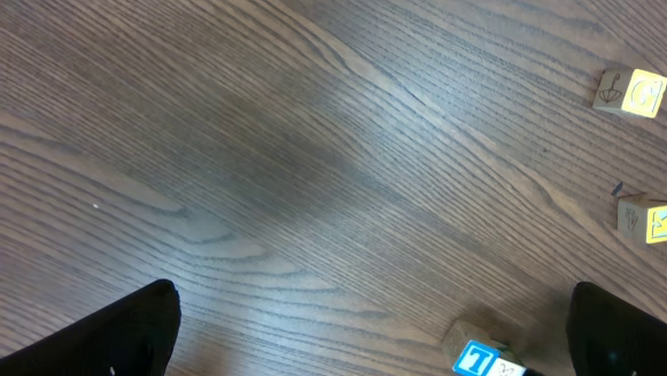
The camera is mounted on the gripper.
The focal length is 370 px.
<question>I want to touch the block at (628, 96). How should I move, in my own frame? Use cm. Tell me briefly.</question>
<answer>18.8 cm right, 0.3 cm up and 19.4 cm forward.</answer>
